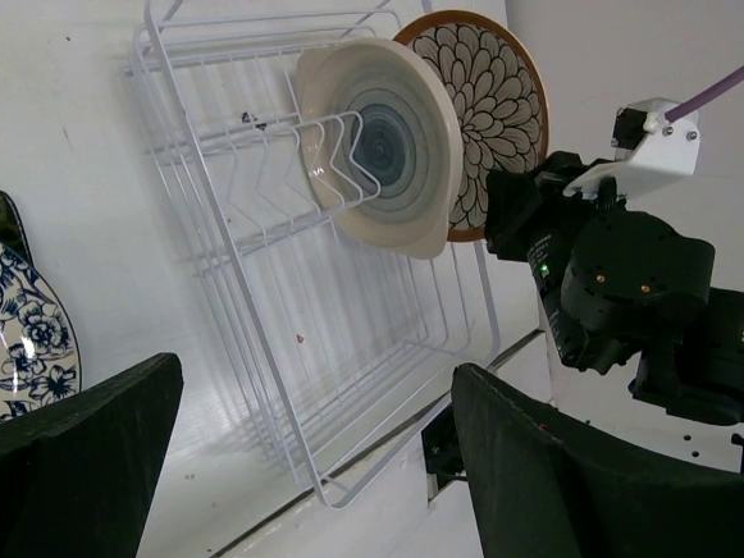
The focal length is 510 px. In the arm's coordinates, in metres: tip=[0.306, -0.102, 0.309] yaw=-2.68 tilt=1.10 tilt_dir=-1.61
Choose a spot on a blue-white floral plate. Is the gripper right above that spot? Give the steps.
Blue-white floral plate: at (3, 358)
Going straight down, the gripper lands at: (63, 339)
Error right in the picture: about -0.032 m
Error up in the picture: about -0.012 m
Picture right, in the arm's axes = (cos(yaw), sin(yaw)) = (cos(-2.68), sin(-2.68)) = (-0.895, -0.445)
Picture up, in the arm's axes = (-sin(yaw), cos(yaw)) = (0.445, -0.895)
Move = error right * picture right + error up * picture up = -0.032 * (-0.895, -0.445) + (-0.012) * (0.445, -0.895) = (0.023, 0.025) m
New position = tip + move = (0.306, -0.102) + (0.023, 0.025) = (0.329, -0.077) m
Length of the move = sqrt(0.023^2 + 0.025^2) = 0.034 m
Lined up (within 0.02 m)? 0.034 >= 0.02, so no
